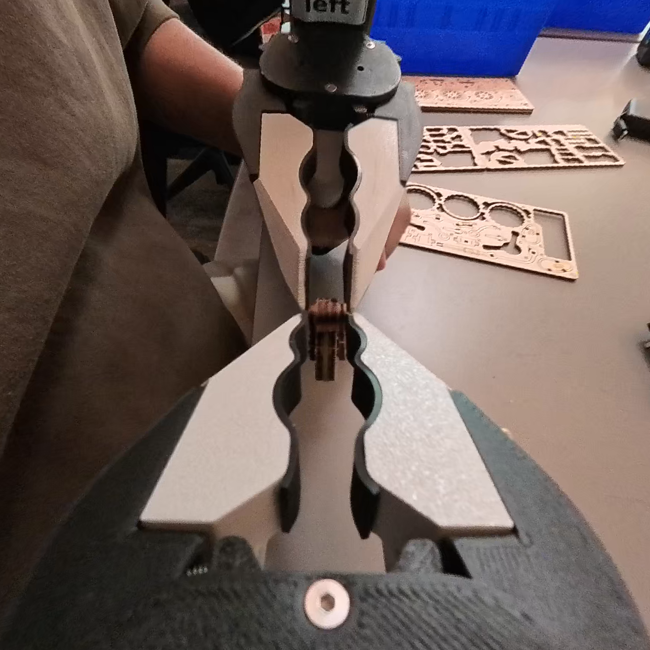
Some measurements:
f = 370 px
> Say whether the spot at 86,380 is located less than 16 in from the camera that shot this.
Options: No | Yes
Yes
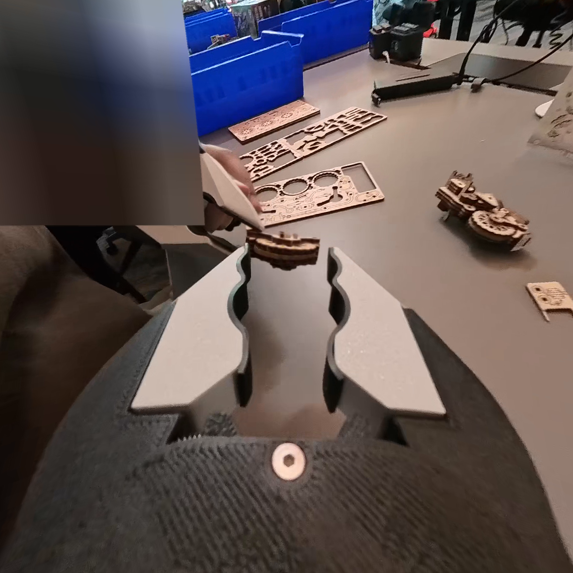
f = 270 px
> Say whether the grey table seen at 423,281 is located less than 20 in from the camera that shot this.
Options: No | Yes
Yes
